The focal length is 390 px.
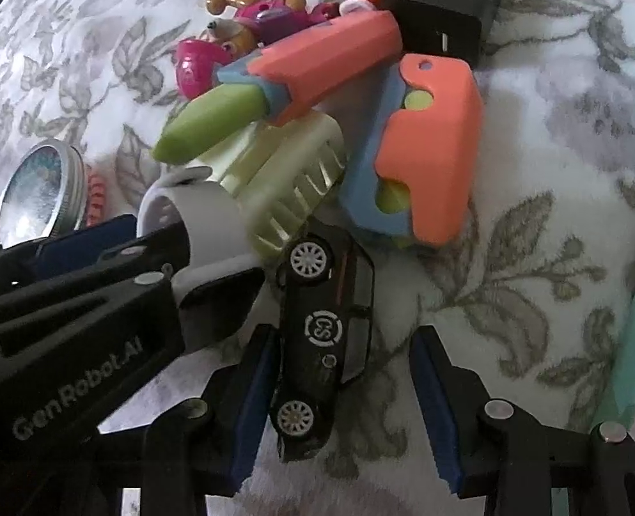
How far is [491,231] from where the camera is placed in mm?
125

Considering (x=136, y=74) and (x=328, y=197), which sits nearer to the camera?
(x=328, y=197)

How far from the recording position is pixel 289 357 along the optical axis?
0.10 m

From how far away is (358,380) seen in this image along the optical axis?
12.6cm

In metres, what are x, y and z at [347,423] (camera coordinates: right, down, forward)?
(0.009, 0.056, 0.124)

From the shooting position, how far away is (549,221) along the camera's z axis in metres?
0.12

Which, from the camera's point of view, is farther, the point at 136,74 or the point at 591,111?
the point at 136,74

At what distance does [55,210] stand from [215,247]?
96 millimetres

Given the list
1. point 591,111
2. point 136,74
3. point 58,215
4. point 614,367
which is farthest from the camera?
point 136,74

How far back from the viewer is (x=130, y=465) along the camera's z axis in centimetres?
6.6

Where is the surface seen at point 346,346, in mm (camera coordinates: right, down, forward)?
(8, 25, 107)

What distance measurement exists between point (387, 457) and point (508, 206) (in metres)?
0.10

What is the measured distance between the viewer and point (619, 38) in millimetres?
122

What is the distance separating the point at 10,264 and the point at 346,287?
120 mm

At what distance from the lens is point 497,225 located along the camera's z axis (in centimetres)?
12.5

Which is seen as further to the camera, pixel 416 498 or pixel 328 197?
pixel 328 197

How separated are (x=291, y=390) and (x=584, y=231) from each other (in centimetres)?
11.1

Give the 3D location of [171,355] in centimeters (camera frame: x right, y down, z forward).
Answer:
(-3.0, 2.0, 7.5)

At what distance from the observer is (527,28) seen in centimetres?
13.7

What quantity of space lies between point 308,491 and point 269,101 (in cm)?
13.0

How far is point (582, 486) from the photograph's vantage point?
0.173ft

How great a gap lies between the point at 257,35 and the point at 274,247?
0.09 metres

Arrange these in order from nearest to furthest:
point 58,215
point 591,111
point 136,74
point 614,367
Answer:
point 614,367 < point 591,111 < point 58,215 < point 136,74
